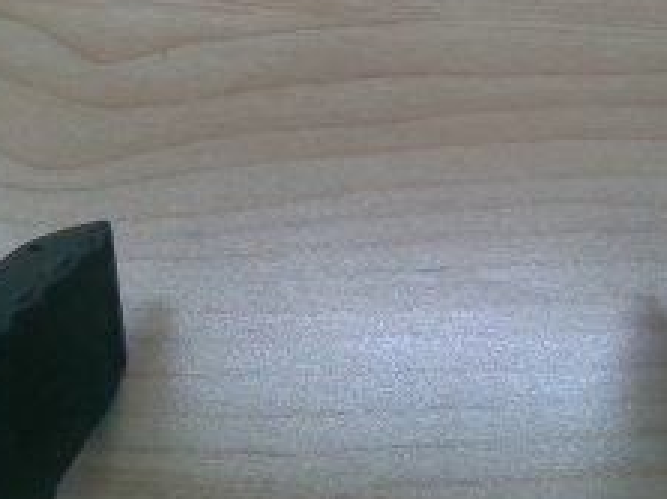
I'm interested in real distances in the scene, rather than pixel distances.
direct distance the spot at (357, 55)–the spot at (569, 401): 85 mm
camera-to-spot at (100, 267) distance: 88 mm
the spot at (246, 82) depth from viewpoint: 142 mm
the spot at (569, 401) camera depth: 113 mm
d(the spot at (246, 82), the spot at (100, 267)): 67 mm
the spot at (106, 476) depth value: 109 mm
